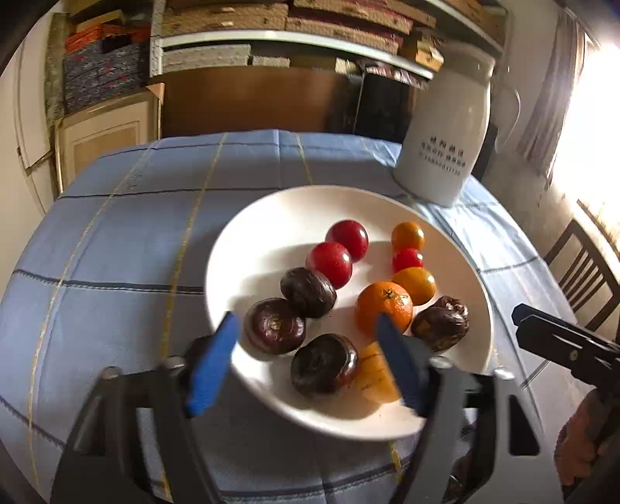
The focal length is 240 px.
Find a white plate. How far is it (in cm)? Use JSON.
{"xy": [270, 237], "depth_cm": 22.8}
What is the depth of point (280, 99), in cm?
87.2
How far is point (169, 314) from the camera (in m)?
0.170
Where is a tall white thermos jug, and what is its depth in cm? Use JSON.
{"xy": [446, 132], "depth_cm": 28.8}
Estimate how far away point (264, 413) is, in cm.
13.3
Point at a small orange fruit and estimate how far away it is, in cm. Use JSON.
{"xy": [407, 235], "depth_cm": 22.9}
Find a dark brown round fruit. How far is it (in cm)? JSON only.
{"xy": [274, 328], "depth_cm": 14.7}
